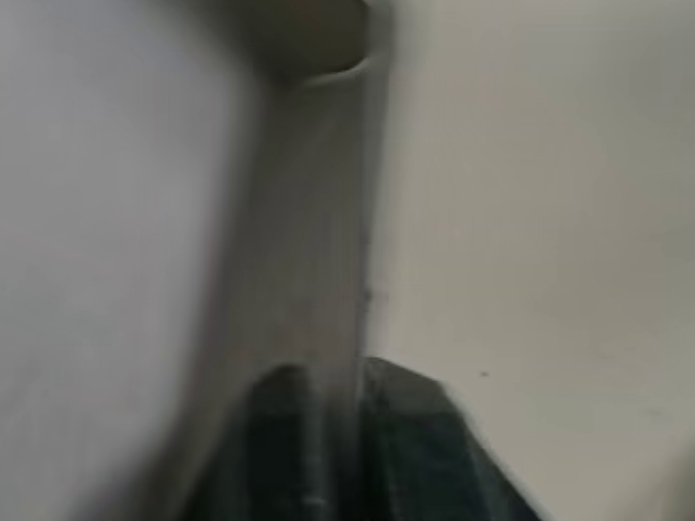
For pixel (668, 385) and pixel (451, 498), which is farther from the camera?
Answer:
pixel (668, 385)
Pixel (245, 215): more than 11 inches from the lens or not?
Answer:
no
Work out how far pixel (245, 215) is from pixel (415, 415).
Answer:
2.2 inches
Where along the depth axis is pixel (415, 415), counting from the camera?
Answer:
3.0 inches
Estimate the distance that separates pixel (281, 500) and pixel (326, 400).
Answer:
0.6 inches
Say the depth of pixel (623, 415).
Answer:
5.0 inches
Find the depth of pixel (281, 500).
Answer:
2.5 inches
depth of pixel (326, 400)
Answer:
3.1 inches
